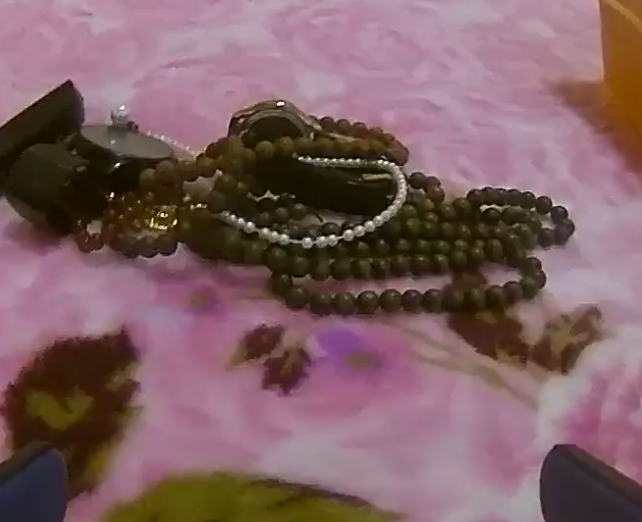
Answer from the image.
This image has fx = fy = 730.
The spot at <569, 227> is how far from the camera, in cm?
Around 30.4 centimeters.
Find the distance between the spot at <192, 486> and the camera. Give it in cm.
Around 18.9 centimeters.
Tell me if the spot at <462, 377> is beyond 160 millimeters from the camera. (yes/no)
Yes.
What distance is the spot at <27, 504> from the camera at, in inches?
Around 4.5 inches.
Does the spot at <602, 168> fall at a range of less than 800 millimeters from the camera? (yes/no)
Yes.
